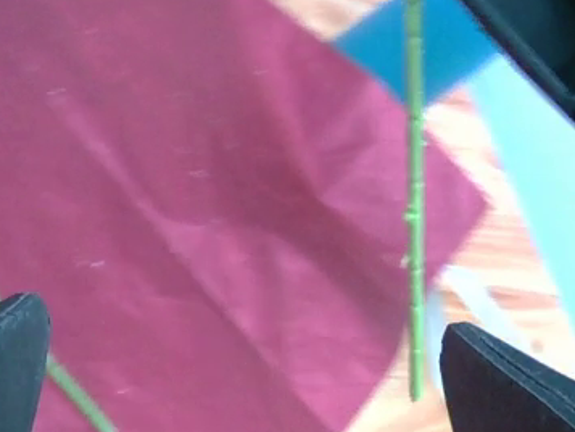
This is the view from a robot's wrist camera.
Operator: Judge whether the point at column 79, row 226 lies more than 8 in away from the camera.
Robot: yes
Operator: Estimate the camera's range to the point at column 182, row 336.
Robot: 15.4 in
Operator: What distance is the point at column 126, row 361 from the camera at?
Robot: 14.1 in
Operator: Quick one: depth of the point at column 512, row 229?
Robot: 30.9 in
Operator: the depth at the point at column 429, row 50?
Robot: 21.5 in
